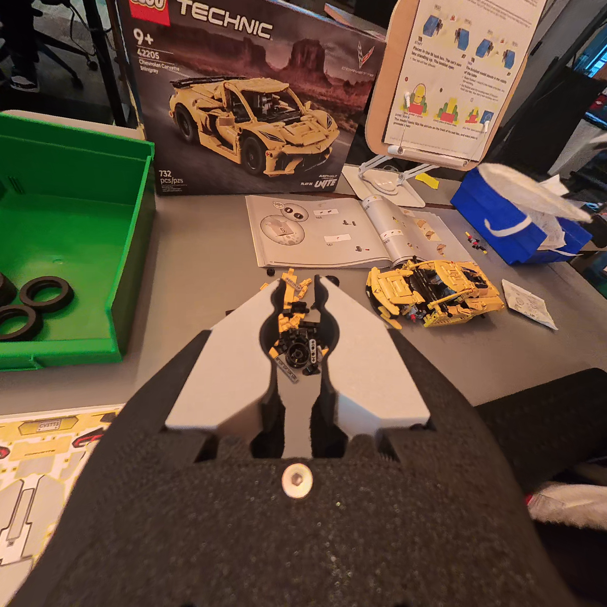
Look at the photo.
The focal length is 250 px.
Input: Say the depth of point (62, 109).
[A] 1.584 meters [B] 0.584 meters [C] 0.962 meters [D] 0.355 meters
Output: A
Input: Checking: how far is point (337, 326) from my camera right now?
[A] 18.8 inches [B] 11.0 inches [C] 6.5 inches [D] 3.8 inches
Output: D
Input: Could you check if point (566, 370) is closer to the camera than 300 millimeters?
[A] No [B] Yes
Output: A
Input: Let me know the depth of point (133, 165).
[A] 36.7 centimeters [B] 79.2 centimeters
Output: A
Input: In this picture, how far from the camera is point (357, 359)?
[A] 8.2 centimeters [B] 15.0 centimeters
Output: A
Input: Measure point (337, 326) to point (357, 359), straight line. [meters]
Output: 0.018 meters
